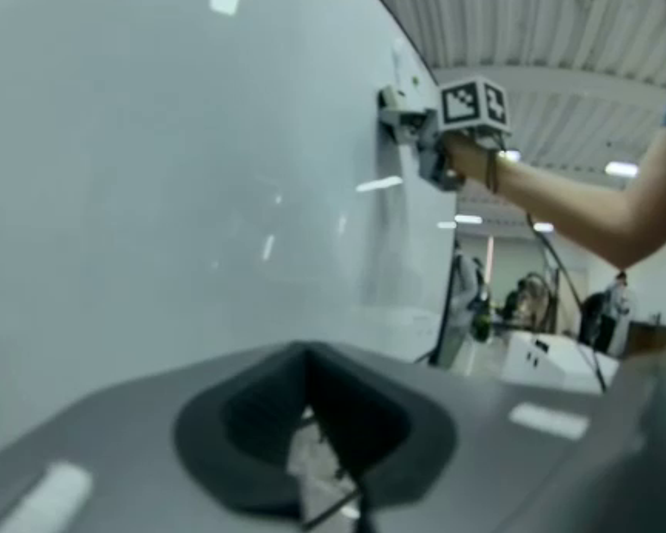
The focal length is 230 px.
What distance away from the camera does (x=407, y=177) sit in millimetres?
478

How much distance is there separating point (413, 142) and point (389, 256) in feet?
0.71

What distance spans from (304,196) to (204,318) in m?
0.18

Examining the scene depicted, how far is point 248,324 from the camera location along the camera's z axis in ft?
0.79

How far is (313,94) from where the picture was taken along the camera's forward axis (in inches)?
9.98

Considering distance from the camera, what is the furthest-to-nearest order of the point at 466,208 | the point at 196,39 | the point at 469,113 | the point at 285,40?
the point at 466,208 > the point at 469,113 > the point at 285,40 > the point at 196,39

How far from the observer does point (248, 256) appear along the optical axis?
22.9 centimetres

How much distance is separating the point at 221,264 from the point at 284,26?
30.9 cm

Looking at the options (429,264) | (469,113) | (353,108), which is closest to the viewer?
(469,113)

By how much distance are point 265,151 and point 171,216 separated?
119 mm

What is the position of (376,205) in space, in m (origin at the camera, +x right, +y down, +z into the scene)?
(0.078, -0.104, 0.393)

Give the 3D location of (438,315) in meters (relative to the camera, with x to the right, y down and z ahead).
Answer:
(0.370, 0.176, 0.803)

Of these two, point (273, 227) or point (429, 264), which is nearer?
point (273, 227)

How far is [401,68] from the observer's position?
0.43 meters

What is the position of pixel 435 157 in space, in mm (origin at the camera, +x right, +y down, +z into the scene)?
(159, -159, 317)

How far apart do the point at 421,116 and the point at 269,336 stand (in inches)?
14.80

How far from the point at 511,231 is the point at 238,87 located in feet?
20.64

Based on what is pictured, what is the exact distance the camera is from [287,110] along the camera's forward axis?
230 millimetres

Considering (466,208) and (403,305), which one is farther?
(466,208)

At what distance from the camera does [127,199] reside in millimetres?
135

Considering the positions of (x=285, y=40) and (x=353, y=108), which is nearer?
(x=285, y=40)

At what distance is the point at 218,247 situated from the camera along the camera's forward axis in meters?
0.20

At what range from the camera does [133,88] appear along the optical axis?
0.11 meters
